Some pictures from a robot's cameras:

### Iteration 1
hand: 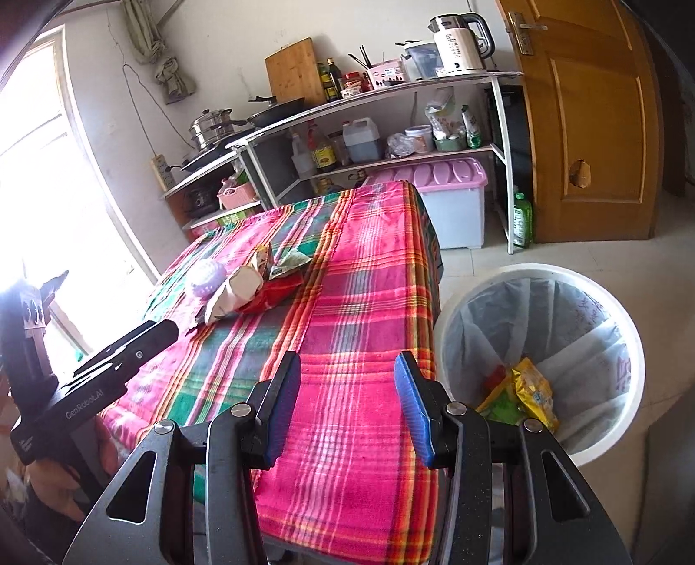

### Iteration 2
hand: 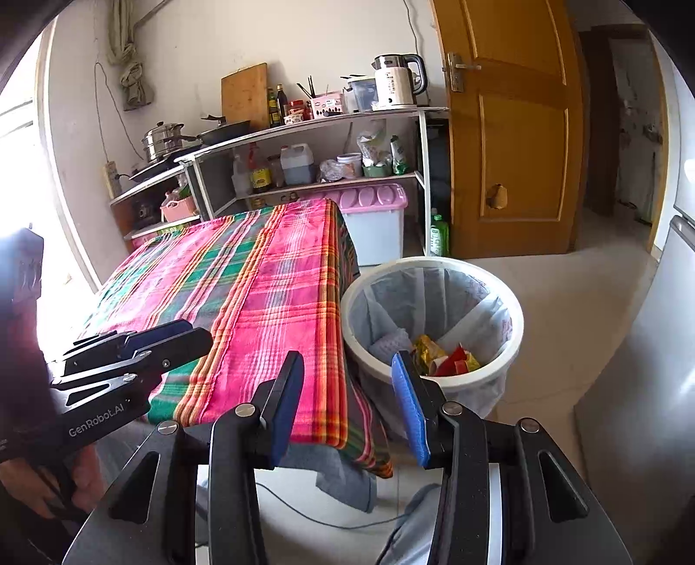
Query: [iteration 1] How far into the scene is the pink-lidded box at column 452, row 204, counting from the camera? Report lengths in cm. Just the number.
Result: 93.6
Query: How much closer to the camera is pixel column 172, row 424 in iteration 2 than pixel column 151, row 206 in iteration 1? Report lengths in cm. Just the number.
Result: 111.7
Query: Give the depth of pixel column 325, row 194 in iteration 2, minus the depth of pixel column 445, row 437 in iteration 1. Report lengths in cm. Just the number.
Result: 124.9
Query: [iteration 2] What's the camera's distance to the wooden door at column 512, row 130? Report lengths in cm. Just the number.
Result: 83.0
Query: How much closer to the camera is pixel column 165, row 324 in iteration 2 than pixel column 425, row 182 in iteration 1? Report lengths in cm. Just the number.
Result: 78.8
